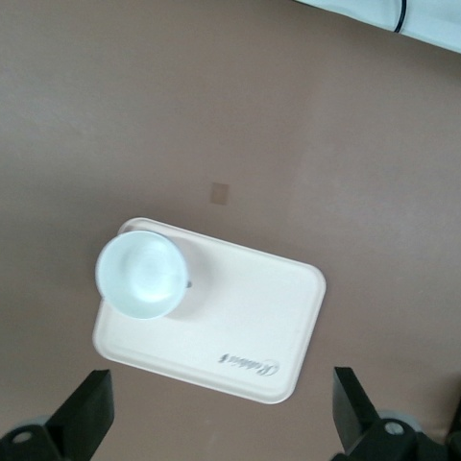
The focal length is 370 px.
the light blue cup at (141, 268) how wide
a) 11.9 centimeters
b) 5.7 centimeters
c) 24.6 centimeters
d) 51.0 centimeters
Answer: a
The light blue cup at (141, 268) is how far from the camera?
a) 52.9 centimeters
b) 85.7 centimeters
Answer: a
